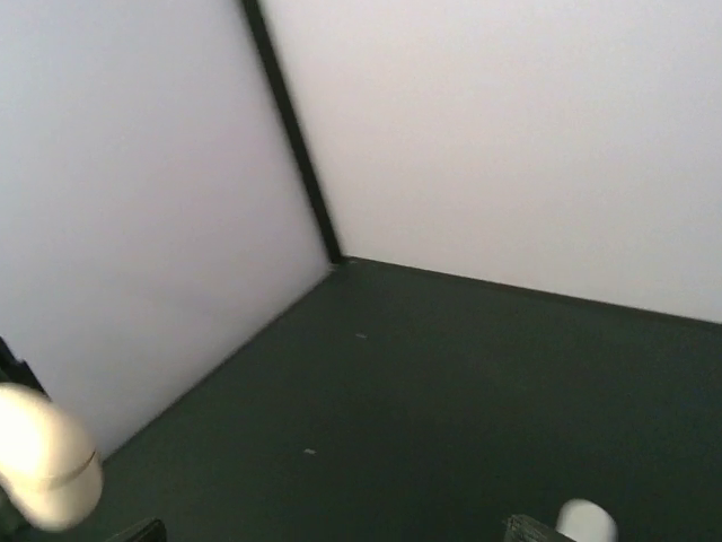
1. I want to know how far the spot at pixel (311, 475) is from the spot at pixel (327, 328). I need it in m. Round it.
0.29 m.
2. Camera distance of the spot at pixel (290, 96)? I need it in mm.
900 mm.
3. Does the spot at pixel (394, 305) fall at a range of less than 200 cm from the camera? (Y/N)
Y.
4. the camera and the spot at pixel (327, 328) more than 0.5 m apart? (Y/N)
Y.
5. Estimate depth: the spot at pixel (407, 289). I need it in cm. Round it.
88 cm.
